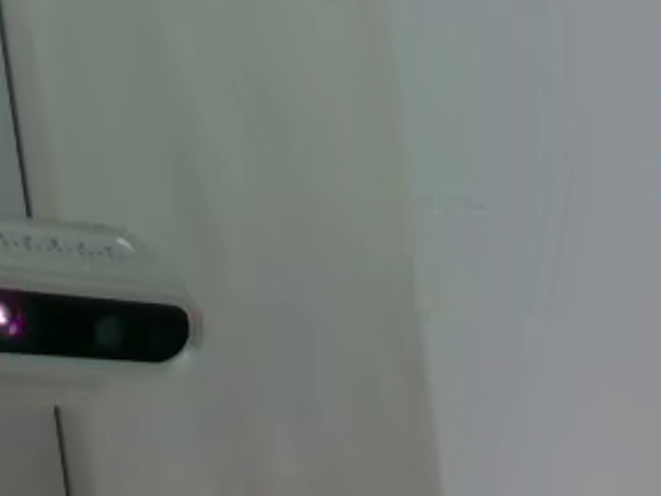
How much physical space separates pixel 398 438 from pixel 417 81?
403 millimetres

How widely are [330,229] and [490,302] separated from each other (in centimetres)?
41.1

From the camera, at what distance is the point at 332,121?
1180 millimetres

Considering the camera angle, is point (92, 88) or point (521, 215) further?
point (92, 88)

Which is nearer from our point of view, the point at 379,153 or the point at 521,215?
the point at 521,215

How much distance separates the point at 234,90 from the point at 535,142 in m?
0.61

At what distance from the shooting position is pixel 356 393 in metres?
1.20

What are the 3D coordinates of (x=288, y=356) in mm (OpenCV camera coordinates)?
(-38, 98, 1299)

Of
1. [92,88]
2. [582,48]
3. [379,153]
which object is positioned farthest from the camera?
[92,88]

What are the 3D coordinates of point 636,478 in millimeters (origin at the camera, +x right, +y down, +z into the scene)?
(146, 110, 721)

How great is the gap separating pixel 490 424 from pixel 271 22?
0.53 metres

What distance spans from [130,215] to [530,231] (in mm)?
879

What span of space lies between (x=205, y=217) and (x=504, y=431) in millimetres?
649

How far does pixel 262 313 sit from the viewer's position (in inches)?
52.53

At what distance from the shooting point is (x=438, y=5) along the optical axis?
2.647 ft

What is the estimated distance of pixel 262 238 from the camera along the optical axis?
1.31 metres

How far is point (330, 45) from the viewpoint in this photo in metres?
1.17

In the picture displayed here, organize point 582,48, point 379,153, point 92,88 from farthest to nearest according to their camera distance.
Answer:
point 92,88, point 379,153, point 582,48

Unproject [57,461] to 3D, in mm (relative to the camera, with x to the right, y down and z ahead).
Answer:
(-364, 286, 1907)

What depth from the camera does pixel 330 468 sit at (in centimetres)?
126.0

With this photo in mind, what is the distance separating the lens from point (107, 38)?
156.5cm

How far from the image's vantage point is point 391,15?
2.785 ft
